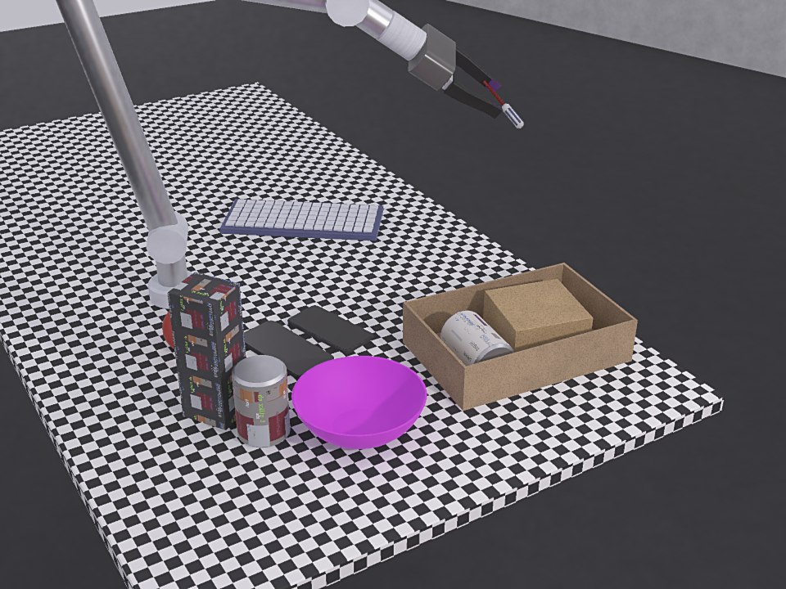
Q1. Between the bowl at <359, 401> and the screwdriver at <507, 109>, how far is it? Answer in a sentence.
A1. The distance of the screwdriver at <507, 109> from the bowl at <359, 401> is about 0.53 meters.

Q2. From the camera, how far is the box at <535, 314>? Answer in a sentence.
A2. The camera's distance to the box at <535, 314> comes out to 1.58 meters.

Q3. What's the depth to the bowl at <359, 401>? Answer in a sentence.
A3. The distance from the camera to the bowl at <359, 401> is 1.50 meters.

Q4. What distance is the screwdriver at <507, 109> from the camera at? Answer in a sentence.
A4. Looking through the camera, the screwdriver at <507, 109> is about 1.65 meters away.

Q5. So how far away from us is the surface at <293, 78> in this picture? Answer in a sentence.
A5. The camera depth at the surface at <293, 78> is 4.72 meters.

Q6. Which object has the greater depth, the surface at <307, 222> or the surface at <61, 438>? Answer in a sentence.
A6. When the surface at <307, 222> and the surface at <61, 438> are compared by camera distance, the farther is the surface at <307, 222>.

Q7. What's the range from the camera to the keyboard at <303, 219>? Answer in a sentence.
A7. The depth of the keyboard at <303, 219> is 1.99 meters.

Q8. distance from camera to the surface at <363, 372>? Answer in a sentence.
A8. Measured from the camera, the surface at <363, 372> is 1.51 meters away.

